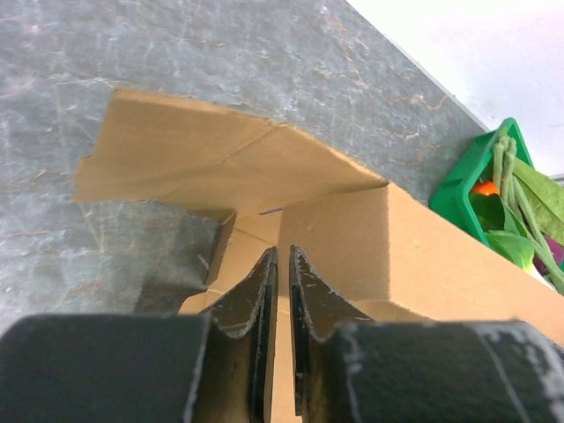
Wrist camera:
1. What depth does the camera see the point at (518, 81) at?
Around 56.0 cm.
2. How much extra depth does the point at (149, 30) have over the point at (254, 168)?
10.9 cm behind.
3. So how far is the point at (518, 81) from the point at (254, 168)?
Around 58.0 cm.
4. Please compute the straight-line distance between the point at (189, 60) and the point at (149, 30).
Straight line: 3.9 cm.
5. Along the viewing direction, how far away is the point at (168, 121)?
That's 13.3 cm.
